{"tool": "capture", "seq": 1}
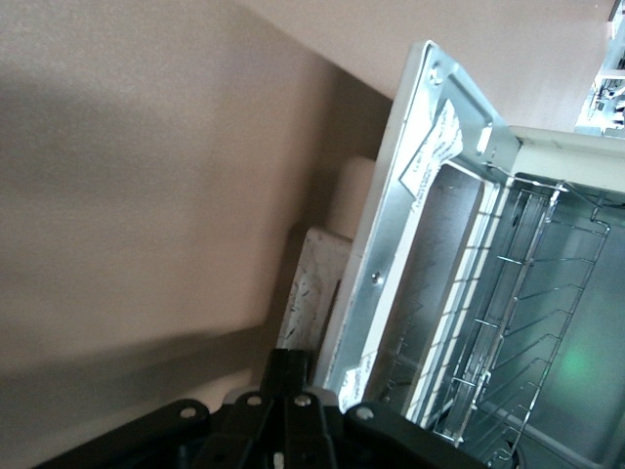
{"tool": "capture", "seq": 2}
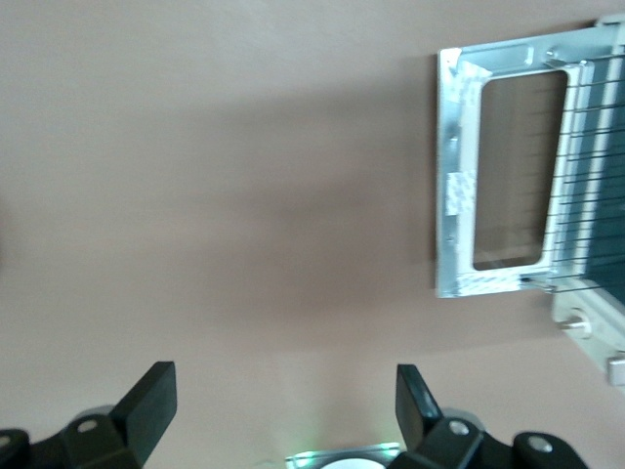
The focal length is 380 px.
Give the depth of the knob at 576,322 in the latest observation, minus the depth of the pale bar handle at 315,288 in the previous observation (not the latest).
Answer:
11.1 inches
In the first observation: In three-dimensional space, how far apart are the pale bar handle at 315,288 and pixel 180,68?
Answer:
3.7 inches
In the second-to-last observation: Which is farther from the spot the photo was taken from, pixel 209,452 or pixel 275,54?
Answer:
pixel 275,54
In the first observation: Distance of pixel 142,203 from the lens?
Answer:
4.8 inches
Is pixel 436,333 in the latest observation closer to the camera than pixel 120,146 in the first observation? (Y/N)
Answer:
N
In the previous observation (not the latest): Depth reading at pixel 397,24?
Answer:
7.3 inches
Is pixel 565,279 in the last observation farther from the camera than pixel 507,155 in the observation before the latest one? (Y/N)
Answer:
Y
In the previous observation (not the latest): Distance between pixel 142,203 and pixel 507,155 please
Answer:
7.8 inches
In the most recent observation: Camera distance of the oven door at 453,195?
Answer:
16.6 inches
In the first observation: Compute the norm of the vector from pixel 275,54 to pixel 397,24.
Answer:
3.2 inches
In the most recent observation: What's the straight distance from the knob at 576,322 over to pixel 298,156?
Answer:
14.9 inches
